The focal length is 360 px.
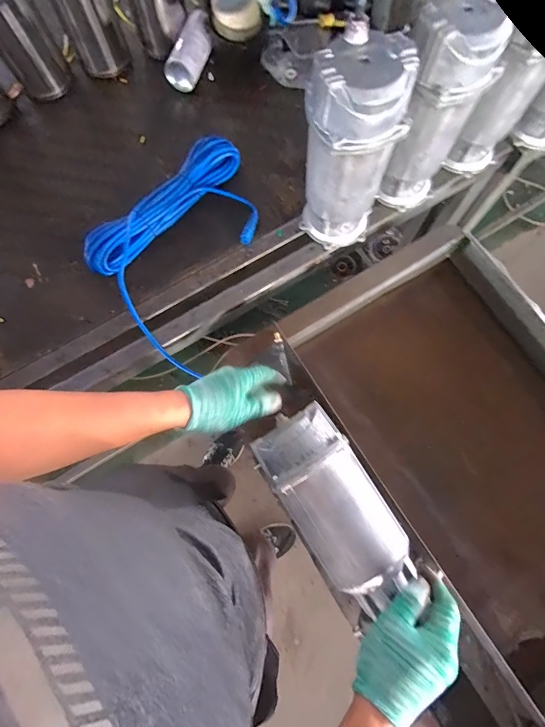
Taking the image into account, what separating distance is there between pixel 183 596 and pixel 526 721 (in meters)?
0.602

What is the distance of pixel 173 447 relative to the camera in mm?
1390

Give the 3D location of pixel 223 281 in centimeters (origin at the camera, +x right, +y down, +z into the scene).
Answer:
(-9.5, -15.8, 69.4)

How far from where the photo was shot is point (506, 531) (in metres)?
0.792

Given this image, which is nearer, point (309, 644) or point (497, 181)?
point (497, 181)

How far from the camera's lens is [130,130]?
31.34 inches

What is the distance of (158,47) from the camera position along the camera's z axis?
0.835m

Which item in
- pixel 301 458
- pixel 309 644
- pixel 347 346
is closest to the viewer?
pixel 301 458

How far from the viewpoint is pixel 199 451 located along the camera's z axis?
136.7 centimetres

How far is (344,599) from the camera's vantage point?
21.97 inches

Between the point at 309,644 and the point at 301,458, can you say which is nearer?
the point at 301,458

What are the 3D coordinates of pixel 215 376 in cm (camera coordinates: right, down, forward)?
(-7.6, 1.8, 47.5)

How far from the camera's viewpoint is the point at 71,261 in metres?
0.711

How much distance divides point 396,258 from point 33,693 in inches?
28.86

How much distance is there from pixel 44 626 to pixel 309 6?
1193 mm

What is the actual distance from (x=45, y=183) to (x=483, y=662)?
3.841ft

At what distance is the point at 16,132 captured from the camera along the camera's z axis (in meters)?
0.812

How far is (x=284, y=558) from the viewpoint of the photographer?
50.71 inches

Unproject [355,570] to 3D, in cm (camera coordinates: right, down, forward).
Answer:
(10.8, 26.8, 46.3)

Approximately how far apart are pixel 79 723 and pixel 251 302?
607mm

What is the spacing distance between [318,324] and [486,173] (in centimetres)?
53.8

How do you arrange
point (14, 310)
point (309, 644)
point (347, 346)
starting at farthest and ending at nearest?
point (309, 644)
point (347, 346)
point (14, 310)
